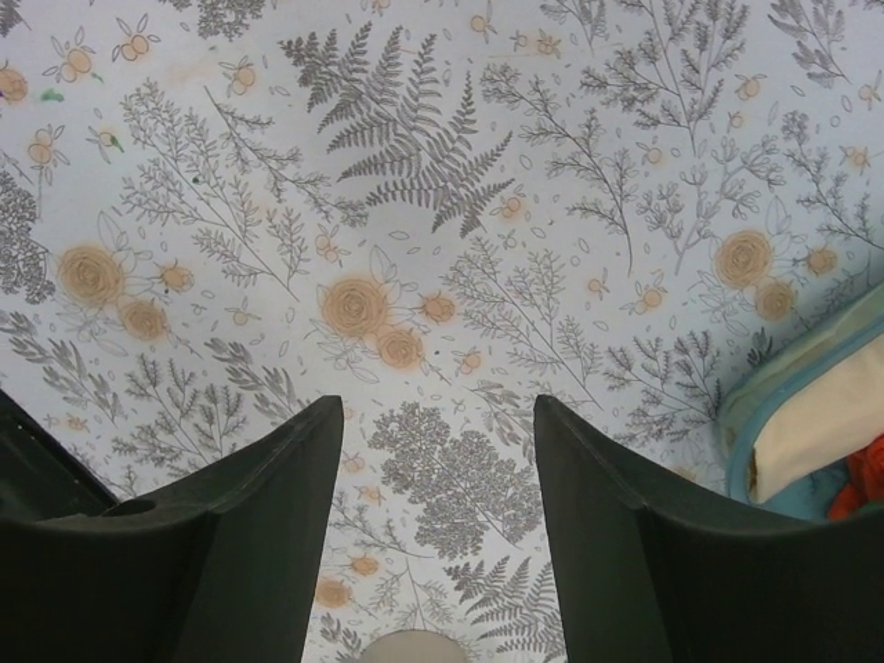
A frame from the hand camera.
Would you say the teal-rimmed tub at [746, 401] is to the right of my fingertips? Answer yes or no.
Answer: yes
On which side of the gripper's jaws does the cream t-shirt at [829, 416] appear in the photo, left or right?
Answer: right
